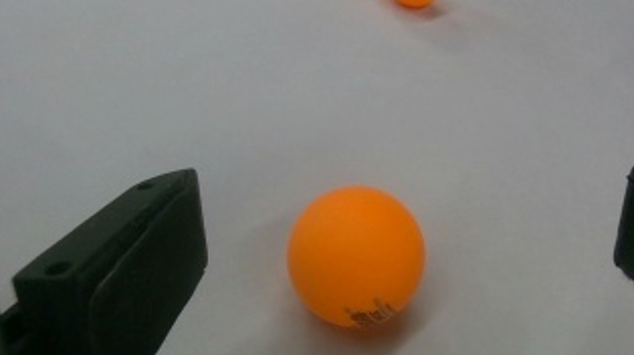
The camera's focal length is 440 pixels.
narrower than 5.2cm, the ball @ (358, 243)? Reply YES or NO.
Answer: YES
Find the distance between the ball @ (358, 243) and the camera.
Answer: 11.4cm
